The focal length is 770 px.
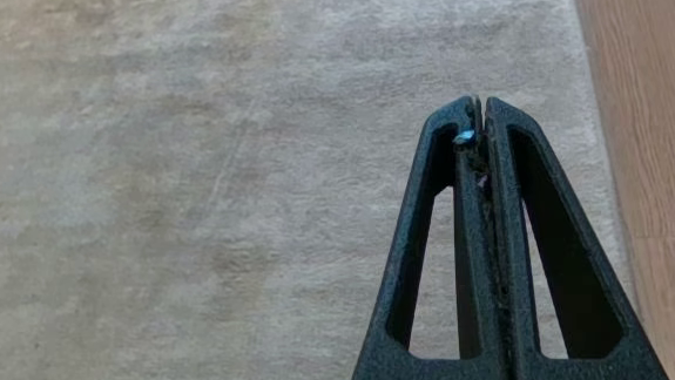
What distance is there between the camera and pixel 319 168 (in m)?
0.94

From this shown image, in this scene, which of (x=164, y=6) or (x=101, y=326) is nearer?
(x=101, y=326)

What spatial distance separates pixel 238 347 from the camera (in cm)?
81.6

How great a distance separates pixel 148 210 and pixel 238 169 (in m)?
0.12

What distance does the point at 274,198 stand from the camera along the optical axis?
0.92 meters

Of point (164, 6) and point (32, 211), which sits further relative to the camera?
point (164, 6)

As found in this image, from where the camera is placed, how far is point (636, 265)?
31.44 inches

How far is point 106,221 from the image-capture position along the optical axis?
93.6cm

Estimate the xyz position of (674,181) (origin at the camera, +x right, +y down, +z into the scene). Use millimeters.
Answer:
(398, -10, 853)

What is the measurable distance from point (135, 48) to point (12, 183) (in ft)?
0.84

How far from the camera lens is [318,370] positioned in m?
0.79

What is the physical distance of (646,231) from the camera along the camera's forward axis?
821mm

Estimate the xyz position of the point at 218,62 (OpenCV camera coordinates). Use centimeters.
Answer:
(-16.6, -17.9, 106.7)

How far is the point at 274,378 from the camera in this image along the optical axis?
0.79m

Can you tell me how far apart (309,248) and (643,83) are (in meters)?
0.48

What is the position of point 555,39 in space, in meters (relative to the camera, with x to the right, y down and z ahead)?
(0.301, -0.209, 1.009)

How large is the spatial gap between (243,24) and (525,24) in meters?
0.41

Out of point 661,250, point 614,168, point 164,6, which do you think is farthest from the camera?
point 164,6

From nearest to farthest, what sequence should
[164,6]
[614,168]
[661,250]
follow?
1. [661,250]
2. [614,168]
3. [164,6]

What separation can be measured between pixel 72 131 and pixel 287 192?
1.047ft

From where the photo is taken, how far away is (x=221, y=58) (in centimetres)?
107.0

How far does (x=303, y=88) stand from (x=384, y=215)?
0.776 feet
